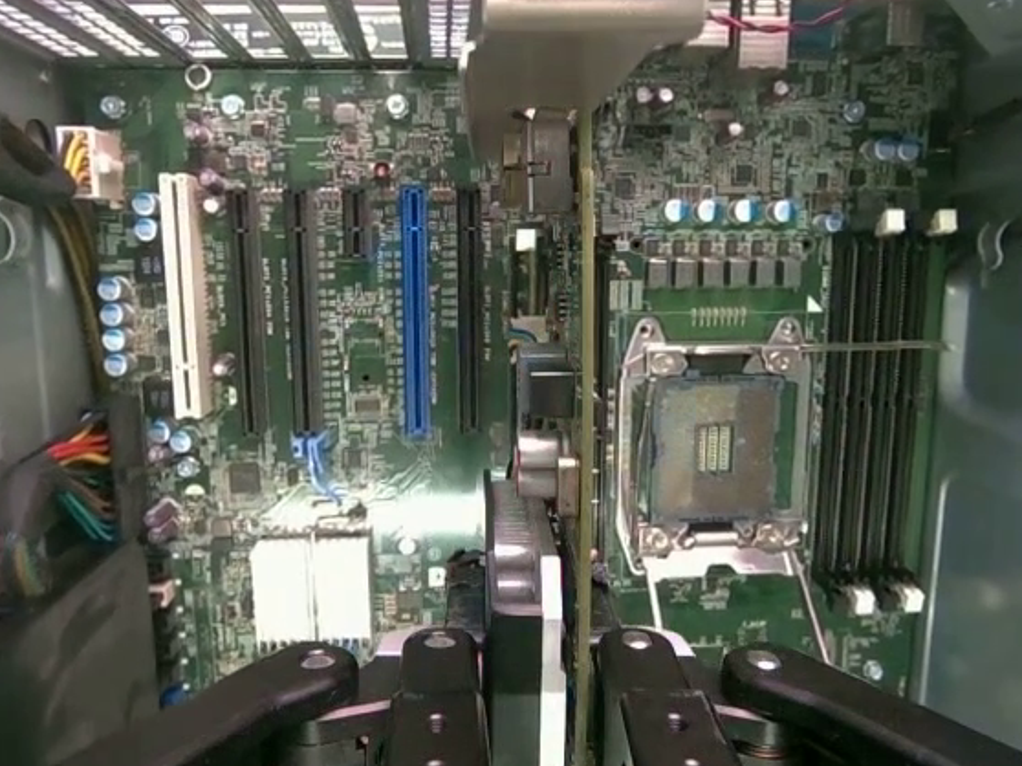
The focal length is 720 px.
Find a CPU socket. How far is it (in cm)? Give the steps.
Pixel: (713, 448)
Endpoints: (711, 343), (711, 569)
Span in pixels = 569 - 343 = 226 px
Actual span: about 8.8 cm
Distance from the camera = focal length * actual span / span in pixels = 720 * 8.8 / 226 = 28.0 cm
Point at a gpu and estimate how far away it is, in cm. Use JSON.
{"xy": [585, 448], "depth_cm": 12.4}
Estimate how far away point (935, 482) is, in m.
0.288
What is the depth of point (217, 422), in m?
0.270
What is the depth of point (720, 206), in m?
0.269
